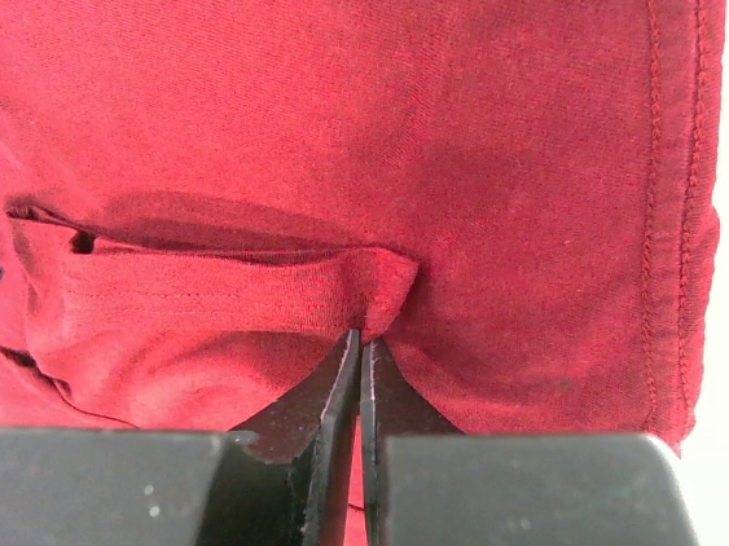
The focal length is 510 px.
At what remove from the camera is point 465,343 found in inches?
5.52

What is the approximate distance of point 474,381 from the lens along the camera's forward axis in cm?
14.5

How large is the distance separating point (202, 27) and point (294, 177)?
0.042m

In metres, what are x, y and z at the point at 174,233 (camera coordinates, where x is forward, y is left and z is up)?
(0.169, 0.062, 0.013)

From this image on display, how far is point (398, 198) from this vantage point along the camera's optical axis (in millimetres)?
128

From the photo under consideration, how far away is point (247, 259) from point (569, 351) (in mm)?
95

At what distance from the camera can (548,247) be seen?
117 mm

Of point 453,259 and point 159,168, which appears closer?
point 453,259

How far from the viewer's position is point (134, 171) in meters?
0.161

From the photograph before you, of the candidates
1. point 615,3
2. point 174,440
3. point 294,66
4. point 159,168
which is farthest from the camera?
point 159,168

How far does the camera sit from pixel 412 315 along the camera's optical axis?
0.143 m

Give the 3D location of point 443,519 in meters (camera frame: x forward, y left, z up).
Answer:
(0.029, -0.005, -0.014)

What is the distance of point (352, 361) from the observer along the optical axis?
0.118 m

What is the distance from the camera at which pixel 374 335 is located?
5.56 inches

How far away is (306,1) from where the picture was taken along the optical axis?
0.113 metres

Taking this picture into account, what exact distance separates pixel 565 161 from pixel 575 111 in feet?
0.033

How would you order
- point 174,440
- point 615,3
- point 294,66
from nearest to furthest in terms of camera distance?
point 174,440
point 615,3
point 294,66

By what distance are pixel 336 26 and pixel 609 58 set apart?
5.7 centimetres

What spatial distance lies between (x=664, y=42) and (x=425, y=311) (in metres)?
0.082

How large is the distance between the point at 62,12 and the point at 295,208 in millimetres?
81

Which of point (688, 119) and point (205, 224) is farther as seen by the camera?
point (205, 224)

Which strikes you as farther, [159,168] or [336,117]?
[159,168]

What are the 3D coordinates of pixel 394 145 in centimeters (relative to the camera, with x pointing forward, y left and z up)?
(12.1, -0.7, 3.0)
